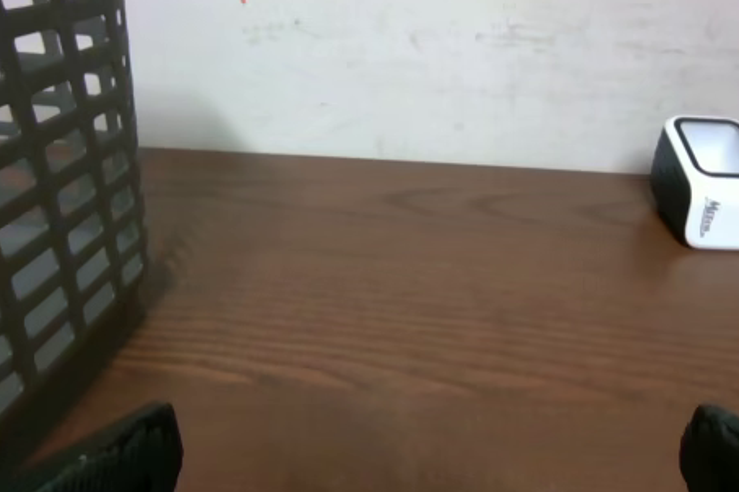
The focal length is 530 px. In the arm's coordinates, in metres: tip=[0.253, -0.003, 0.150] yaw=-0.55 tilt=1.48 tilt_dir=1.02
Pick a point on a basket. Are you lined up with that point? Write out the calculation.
Basket: pixel (17, 196)
Where the gripper would land if lowered vertically: below the picture
Offset right in the picture: about -0.174 m
Offset up in the picture: about 0.135 m
Picture right, in the arm's axes = (cos(yaw), sin(yaw)) = (cos(-0.55), sin(-0.55)) = (0.853, -0.523)
Picture up, in the arm's axes = (-sin(yaw), cos(yaw)) = (0.523, 0.853)
Move = offset right * picture right + offset up * picture up = -0.174 * (0.853, -0.523) + 0.135 * (0.523, 0.853) = (-0.078, 0.206) m
New position = tip + move = (0.253, -0.003) + (-0.078, 0.206) = (0.175, 0.203) m
Length of the move = sqrt((-0.078)^2 + 0.206^2) = 0.220 m
Lined up (within 0.02 m)? 0.220 >= 0.02, so no
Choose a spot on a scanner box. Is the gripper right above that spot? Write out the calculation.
Scanner box: pixel (718, 188)
Where the gripper would land if lowered vertically: below the picture
Offset right in the picture: about 0.255 m
Offset up in the picture: about 0.352 m
Picture right, in the arm's axes = (cos(yaw), sin(yaw)) = (cos(-0.55), sin(-0.55)) = (0.853, -0.523)
Picture up, in the arm's axes = (-sin(yaw), cos(yaw)) = (0.523, 0.853)
Move = offset right * picture right + offset up * picture up = 0.255 * (0.853, -0.523) + 0.352 * (0.523, 0.853) = (0.402, 0.167) m
New position = tip + move = (0.253, -0.003) + (0.402, 0.167) = (0.655, 0.164) m
Length of the move = sqrt(0.402^2 + 0.167^2) = 0.435 m
Lined up (within 0.02 m)? 0.435 >= 0.02, so no
